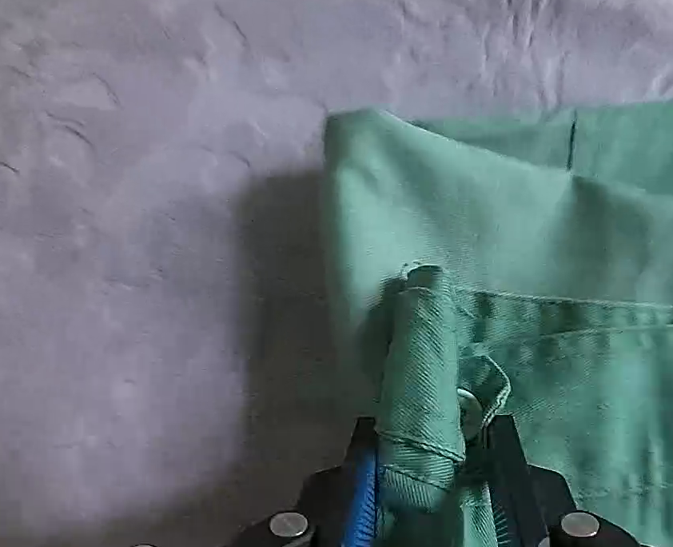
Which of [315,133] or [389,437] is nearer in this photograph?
[389,437]

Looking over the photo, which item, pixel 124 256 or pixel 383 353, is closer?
pixel 383 353

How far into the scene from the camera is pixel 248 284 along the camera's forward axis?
0.159 metres

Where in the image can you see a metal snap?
(471,398)

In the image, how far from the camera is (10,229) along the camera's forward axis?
0.173m

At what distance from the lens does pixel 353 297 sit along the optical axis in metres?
0.133

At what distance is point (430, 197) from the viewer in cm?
14.0

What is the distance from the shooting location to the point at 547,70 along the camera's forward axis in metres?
0.166

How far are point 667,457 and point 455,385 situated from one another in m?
0.078

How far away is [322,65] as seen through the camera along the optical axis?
180 millimetres

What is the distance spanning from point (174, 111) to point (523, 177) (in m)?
0.132

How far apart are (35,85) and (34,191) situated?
0.060 m

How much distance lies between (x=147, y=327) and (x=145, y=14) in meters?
0.146

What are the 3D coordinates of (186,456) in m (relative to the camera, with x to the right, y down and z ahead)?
(-0.050, 0.057, 0.146)

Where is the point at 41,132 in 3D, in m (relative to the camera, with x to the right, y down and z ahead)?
(-0.132, -0.061, 0.183)

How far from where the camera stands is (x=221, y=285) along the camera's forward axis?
0.526ft

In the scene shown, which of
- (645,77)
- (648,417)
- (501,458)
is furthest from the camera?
(645,77)

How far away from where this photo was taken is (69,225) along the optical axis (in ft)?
0.560
